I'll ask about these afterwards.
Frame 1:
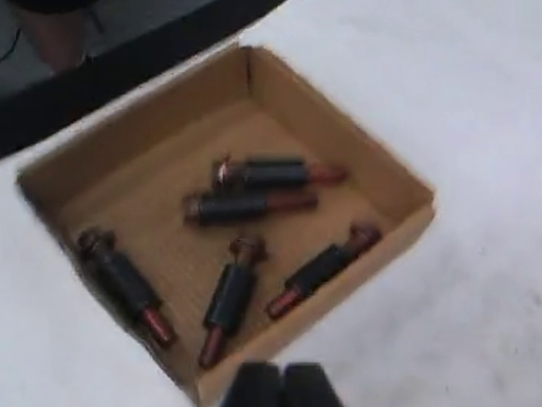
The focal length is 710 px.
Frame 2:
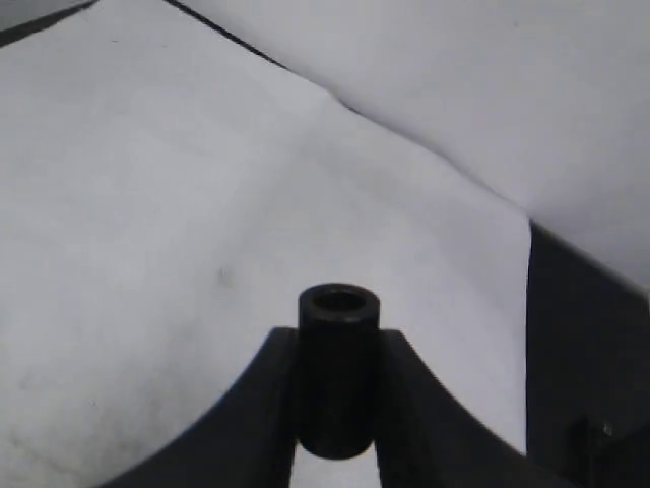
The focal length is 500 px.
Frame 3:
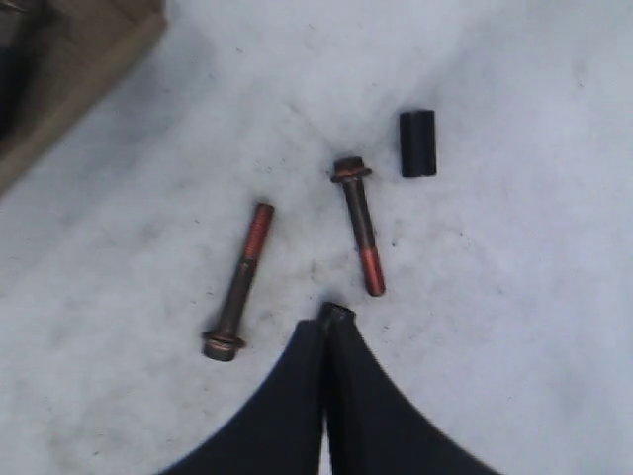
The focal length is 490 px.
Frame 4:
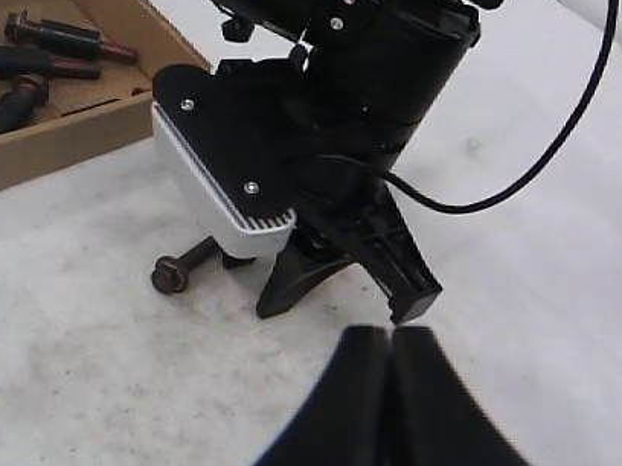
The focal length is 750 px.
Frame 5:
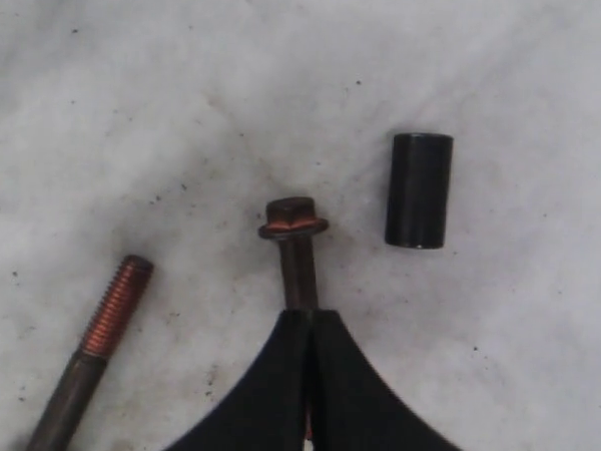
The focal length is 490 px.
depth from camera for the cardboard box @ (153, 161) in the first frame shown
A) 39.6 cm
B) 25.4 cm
A
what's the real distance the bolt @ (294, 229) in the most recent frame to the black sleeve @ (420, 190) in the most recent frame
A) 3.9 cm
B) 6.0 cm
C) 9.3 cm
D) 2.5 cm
A
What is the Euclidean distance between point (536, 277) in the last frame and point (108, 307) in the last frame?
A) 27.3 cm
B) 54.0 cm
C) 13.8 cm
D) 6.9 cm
C
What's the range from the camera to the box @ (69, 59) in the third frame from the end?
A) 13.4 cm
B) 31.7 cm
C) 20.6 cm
C
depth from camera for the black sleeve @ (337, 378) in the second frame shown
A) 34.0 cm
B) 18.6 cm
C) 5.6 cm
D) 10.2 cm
D
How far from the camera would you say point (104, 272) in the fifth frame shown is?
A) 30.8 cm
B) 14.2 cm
B
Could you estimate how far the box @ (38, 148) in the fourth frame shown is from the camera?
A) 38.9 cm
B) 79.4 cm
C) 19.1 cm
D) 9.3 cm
A
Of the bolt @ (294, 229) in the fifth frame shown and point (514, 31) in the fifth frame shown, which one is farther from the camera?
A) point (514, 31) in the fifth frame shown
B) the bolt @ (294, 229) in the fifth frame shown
A
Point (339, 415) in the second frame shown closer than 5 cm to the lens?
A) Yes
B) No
B
